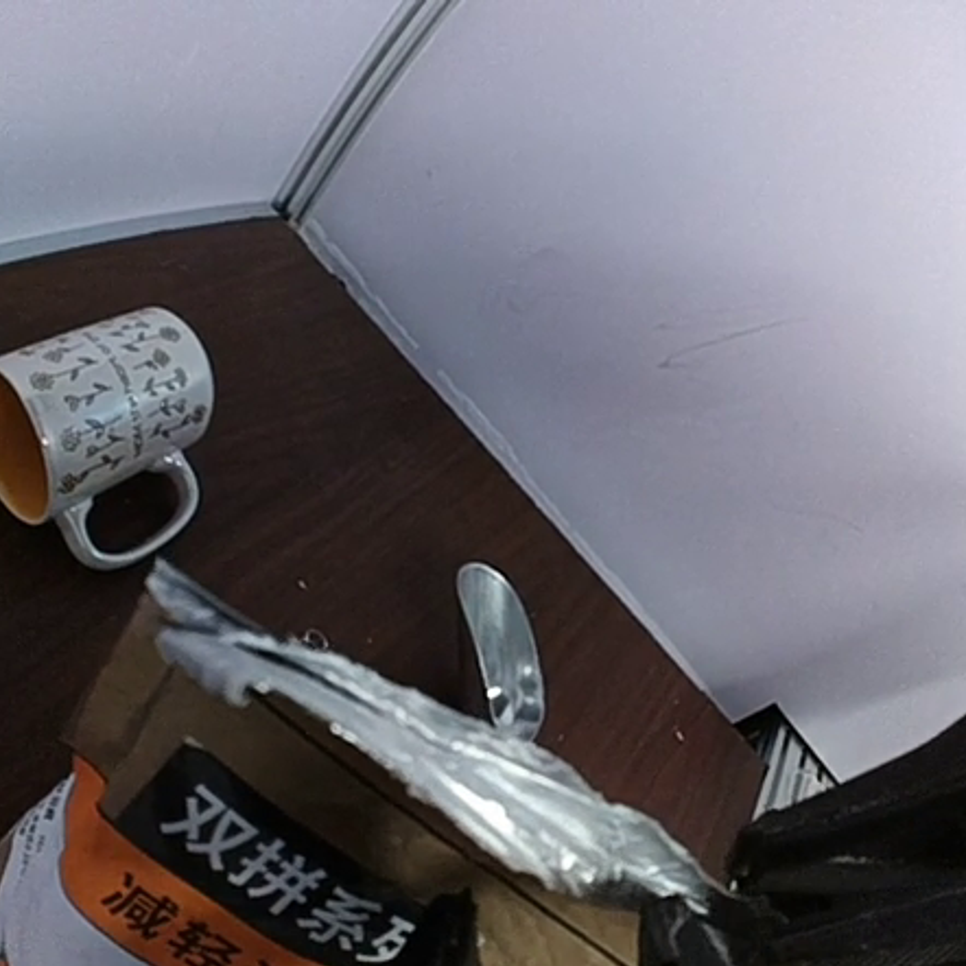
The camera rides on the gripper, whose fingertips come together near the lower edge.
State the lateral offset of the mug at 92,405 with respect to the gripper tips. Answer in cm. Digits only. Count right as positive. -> -22.4
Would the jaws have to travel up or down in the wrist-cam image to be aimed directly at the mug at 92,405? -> up
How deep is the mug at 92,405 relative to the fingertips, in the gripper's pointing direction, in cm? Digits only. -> 23.8
